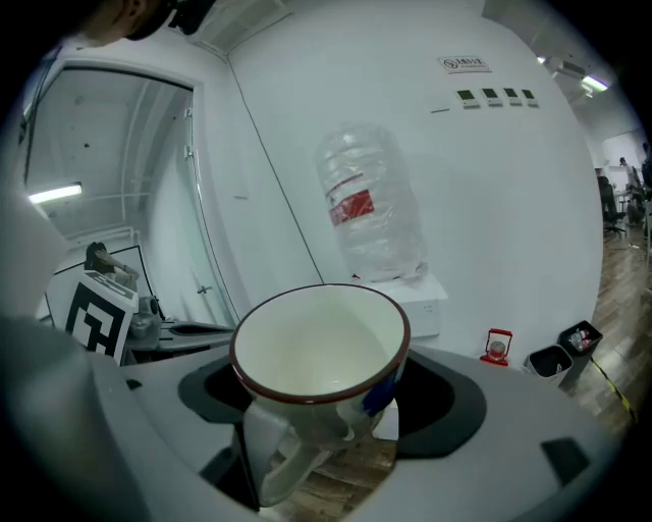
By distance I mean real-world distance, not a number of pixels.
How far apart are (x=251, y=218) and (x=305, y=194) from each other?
33.9cm

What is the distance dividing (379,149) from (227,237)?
2.265 feet

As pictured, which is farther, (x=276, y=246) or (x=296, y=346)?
(x=276, y=246)

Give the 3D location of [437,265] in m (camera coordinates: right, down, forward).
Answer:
(0.439, 0.006, 0.528)

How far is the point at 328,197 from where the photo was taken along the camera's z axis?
433 millimetres

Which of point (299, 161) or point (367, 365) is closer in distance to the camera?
point (367, 365)

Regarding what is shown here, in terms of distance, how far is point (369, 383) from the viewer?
0.051m

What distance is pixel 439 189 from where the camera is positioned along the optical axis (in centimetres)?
45.8

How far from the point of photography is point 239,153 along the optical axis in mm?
723

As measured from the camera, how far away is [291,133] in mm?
589

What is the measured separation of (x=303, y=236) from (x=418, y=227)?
0.488 meters

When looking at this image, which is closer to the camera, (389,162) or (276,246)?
(389,162)

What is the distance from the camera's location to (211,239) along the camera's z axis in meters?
0.584

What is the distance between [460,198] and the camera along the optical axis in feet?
1.423

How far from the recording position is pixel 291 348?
0.276ft

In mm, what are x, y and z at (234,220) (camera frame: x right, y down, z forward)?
(-447, -214, 685)

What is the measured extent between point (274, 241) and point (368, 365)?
78.2cm
